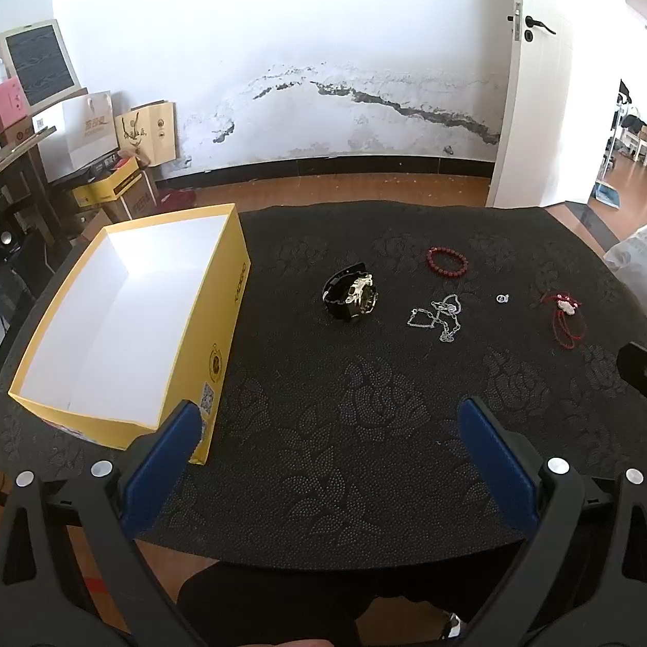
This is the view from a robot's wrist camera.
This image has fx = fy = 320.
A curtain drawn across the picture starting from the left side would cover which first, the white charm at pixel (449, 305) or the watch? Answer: the watch
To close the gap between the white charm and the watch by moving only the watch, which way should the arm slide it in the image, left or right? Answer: right
